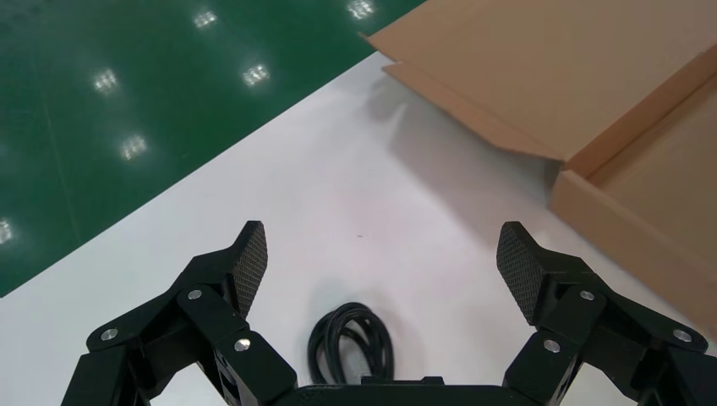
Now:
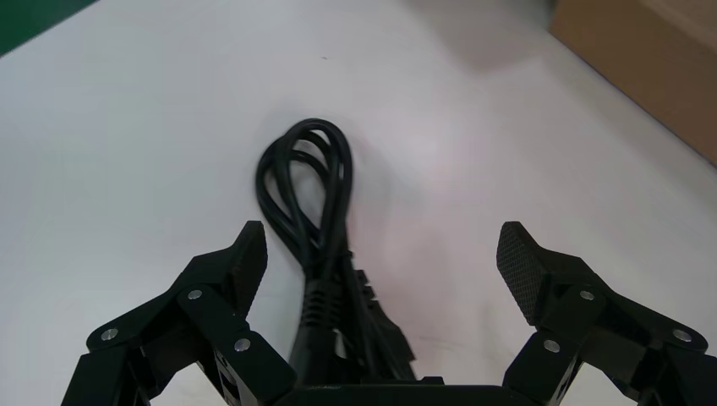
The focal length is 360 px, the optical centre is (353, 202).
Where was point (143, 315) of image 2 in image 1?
on the gripper
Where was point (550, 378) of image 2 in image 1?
on the gripper
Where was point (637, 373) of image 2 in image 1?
on the gripper
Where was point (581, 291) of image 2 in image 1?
on the gripper
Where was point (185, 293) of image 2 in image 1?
on the gripper
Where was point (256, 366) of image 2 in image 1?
on the gripper
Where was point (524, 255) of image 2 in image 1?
on the gripper
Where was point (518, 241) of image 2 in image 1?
on the gripper
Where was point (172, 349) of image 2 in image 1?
on the gripper
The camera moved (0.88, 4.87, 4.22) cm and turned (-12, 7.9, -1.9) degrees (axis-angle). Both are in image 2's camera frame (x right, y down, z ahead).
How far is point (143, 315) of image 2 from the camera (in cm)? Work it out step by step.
In image 1: it moves with the camera, so can't triangulate
Depth by eye ~ 9.7 cm
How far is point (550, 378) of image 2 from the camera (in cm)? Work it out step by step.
In image 1: it moves with the camera, so can't triangulate
Depth by eye ~ 7.4 cm
